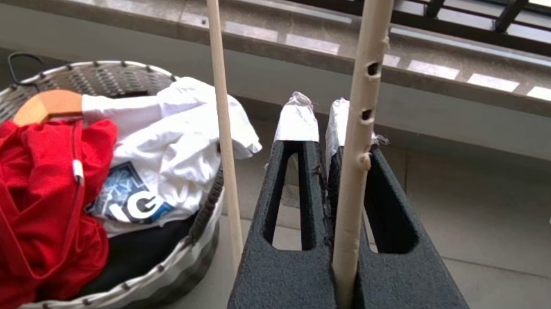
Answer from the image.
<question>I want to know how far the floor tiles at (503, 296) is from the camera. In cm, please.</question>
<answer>87.7 centimetres</answer>
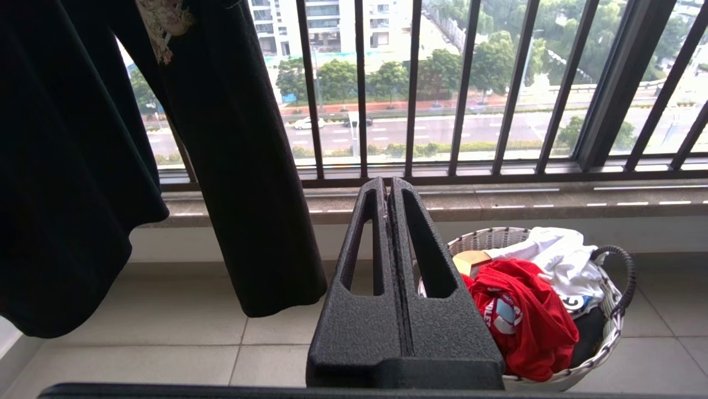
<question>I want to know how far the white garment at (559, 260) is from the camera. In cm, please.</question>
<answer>73.1 centimetres</answer>
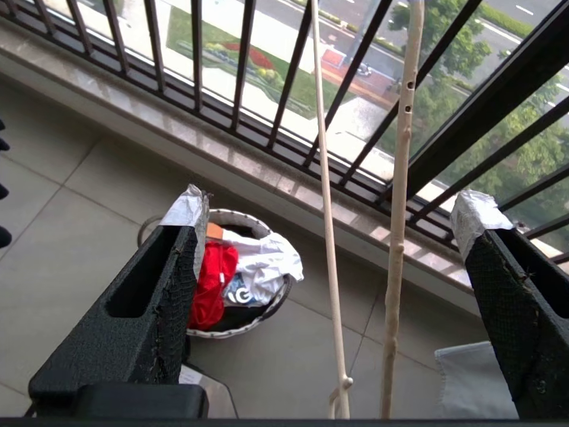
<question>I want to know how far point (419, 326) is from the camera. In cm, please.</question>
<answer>138.1 centimetres</answer>
